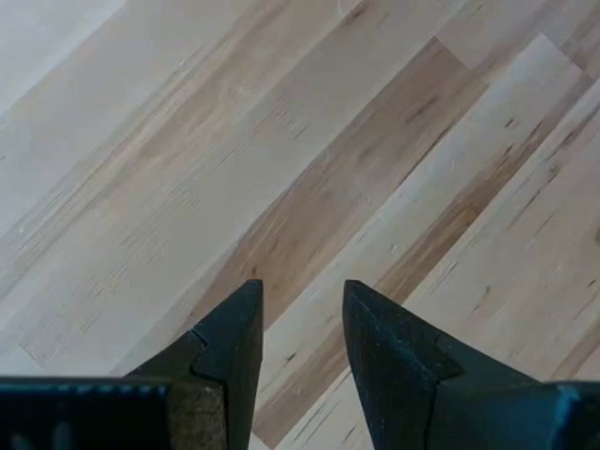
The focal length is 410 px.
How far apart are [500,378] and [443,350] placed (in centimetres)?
1.0

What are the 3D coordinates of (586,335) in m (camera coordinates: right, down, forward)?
(0.161, 0.062, 0.237)

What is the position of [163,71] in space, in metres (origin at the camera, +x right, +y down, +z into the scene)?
(-0.075, -0.083, 0.215)

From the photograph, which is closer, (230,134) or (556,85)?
(230,134)

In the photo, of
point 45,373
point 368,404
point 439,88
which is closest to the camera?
point 368,404

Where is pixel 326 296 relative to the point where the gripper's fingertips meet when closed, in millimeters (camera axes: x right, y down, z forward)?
(12, 18, 107)

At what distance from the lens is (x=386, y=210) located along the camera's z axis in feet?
0.743

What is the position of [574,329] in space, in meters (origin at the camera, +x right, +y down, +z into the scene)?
(0.154, 0.059, 0.236)

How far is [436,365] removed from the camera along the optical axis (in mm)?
65

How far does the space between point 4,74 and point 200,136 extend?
109 mm

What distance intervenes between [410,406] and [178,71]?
0.205m

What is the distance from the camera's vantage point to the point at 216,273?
21.0 cm

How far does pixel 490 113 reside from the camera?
24.2 centimetres

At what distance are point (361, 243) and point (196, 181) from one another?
9.5 centimetres

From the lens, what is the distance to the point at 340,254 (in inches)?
8.68

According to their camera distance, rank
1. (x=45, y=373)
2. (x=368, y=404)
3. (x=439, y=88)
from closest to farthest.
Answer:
(x=368, y=404) < (x=45, y=373) < (x=439, y=88)

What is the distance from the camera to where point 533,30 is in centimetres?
25.1

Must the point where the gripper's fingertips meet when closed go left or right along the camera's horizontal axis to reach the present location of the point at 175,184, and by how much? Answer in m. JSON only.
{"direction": "left", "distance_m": 0.068}

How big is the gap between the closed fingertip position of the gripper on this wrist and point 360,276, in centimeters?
11.5

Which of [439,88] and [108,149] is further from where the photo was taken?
[439,88]

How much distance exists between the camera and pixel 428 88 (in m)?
0.237

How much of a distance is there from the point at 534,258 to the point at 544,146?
2.58 inches

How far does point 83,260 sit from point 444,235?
0.637 feet

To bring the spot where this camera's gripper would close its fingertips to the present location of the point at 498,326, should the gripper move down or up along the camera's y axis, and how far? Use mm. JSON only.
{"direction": "down", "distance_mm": 36}

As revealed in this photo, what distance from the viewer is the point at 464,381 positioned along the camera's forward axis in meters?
0.059

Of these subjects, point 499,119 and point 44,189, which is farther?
point 499,119

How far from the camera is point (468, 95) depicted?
241 millimetres
